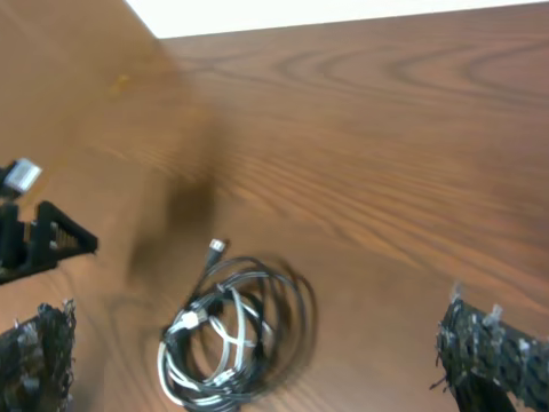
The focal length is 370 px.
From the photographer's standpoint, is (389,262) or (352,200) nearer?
(389,262)

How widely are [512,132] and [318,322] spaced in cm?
26.8

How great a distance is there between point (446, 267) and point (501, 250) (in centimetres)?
4.5

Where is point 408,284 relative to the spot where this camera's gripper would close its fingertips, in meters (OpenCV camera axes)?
(0.130, 0.038, 0.257)

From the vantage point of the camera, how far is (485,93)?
1.368ft

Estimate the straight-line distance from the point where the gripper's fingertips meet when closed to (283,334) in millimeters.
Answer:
305

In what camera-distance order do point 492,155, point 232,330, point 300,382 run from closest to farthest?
1. point 300,382
2. point 492,155
3. point 232,330

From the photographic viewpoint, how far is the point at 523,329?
296 mm

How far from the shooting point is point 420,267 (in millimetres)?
355

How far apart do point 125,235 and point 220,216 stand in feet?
0.63

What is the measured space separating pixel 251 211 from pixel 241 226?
2.3cm

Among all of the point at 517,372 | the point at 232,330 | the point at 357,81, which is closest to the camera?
the point at 517,372

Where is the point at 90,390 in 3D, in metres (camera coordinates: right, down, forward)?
(-0.240, 0.241, 0.465)

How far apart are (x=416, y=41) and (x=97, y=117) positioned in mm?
750

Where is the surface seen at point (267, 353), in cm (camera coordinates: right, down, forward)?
(-0.8, 15.0, 38.0)

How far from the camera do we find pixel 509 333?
0.08m

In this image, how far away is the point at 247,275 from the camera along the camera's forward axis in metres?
0.44

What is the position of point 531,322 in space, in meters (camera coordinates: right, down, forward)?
(0.195, 0.089, 0.296)

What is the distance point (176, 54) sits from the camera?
85.8 centimetres

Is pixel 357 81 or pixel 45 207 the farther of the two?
pixel 357 81

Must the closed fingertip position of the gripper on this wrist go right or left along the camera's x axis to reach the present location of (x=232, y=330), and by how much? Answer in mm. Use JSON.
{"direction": "left", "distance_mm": 40}

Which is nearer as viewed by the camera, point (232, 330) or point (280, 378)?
point (280, 378)

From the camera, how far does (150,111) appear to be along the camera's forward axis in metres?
0.78

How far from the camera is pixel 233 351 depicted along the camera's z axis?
0.40 m

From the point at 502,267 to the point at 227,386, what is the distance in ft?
0.88

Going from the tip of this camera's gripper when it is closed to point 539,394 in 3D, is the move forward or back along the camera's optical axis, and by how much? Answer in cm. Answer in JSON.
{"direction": "back", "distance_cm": 2.7}

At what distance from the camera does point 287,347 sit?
37.4cm
